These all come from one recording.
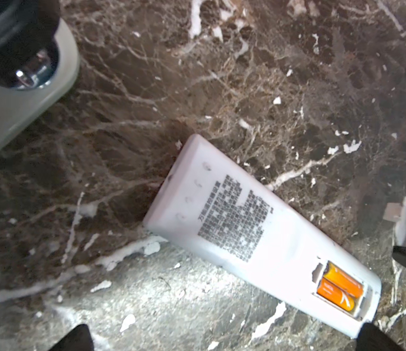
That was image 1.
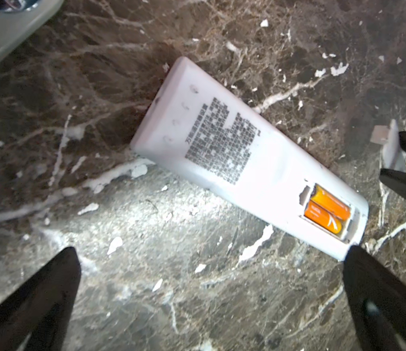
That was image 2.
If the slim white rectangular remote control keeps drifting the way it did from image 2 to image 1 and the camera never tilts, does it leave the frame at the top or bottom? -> Bottom.
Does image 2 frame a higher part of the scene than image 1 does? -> No.
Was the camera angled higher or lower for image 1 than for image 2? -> Higher.
